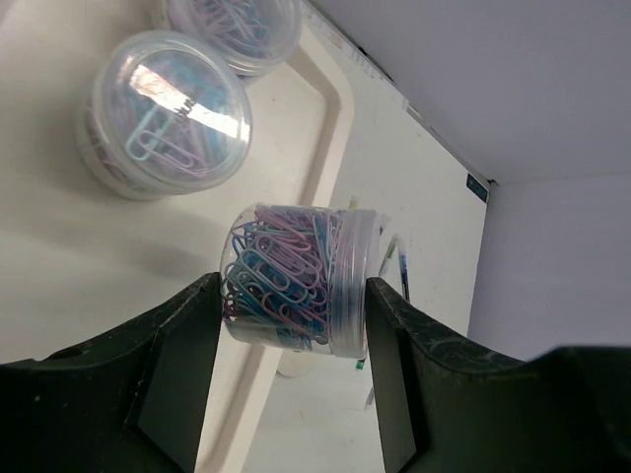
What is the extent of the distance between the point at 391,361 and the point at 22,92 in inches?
6.85

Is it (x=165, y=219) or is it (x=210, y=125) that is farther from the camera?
(x=165, y=219)

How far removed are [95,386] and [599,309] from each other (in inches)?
37.41

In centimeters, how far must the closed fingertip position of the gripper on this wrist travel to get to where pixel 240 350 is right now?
9.3

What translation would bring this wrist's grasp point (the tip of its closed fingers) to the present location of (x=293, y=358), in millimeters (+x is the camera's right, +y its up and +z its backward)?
(-15, -149, -396)

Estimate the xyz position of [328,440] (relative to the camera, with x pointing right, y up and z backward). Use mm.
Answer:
(32, -312, -598)

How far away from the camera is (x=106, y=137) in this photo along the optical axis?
13.1cm

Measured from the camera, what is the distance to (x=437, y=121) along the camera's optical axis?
815 millimetres

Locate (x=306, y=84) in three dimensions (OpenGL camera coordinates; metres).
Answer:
(-0.001, 0.103, -0.254)

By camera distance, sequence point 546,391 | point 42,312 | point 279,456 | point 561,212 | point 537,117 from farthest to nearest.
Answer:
point 561,212 > point 537,117 > point 279,456 > point 42,312 > point 546,391

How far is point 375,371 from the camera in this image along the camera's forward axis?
0.122 m

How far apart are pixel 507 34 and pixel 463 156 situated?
0.371 meters

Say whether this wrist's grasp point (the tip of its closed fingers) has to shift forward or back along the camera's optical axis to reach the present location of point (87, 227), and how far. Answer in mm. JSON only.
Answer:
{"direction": "forward", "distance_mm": 21}

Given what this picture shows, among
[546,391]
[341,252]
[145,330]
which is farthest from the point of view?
[341,252]

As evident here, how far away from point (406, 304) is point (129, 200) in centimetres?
13.9

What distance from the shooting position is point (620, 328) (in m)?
0.737

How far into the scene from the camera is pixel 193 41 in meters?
0.151

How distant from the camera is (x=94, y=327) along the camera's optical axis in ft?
0.567

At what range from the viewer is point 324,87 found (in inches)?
10.11

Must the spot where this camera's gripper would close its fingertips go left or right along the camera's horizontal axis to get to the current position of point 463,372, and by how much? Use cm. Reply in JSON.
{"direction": "right", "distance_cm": 2.7}

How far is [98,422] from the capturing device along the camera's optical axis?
0.203 ft

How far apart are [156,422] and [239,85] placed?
13.1 cm

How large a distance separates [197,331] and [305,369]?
1.561ft

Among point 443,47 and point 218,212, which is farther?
point 443,47

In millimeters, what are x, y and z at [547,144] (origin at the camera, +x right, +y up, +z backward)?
(495, 198, -791)

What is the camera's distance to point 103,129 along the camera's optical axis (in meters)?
0.131

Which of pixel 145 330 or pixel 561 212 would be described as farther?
pixel 561 212
